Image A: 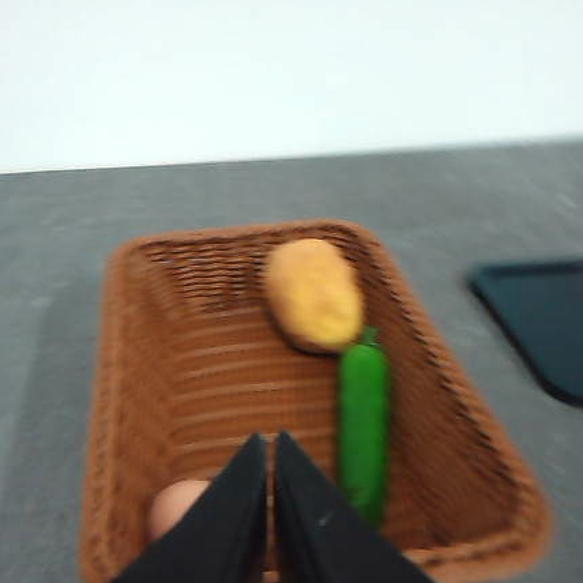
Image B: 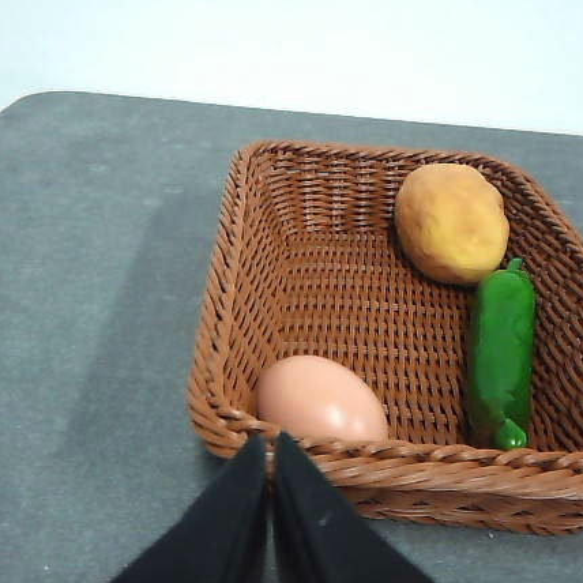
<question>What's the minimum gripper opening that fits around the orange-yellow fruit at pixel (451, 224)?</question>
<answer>6.7 centimetres.</answer>
